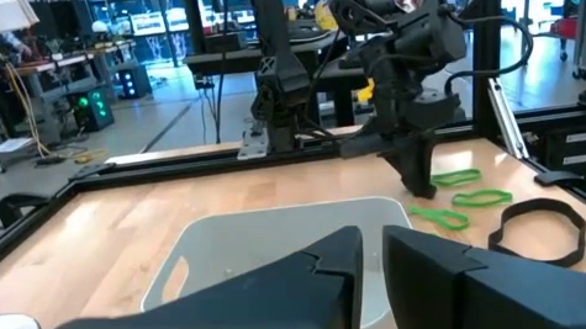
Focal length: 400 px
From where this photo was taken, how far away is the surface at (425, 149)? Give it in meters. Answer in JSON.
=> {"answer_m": 0.51}
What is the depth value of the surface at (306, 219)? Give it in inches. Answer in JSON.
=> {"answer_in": 15}
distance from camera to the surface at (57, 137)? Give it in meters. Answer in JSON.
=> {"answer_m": 4.06}
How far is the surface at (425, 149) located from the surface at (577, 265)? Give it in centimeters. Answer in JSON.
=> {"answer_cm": 22}
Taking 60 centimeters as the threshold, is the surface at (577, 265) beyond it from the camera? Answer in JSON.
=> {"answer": false}
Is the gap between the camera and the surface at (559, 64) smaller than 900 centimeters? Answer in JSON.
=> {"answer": true}
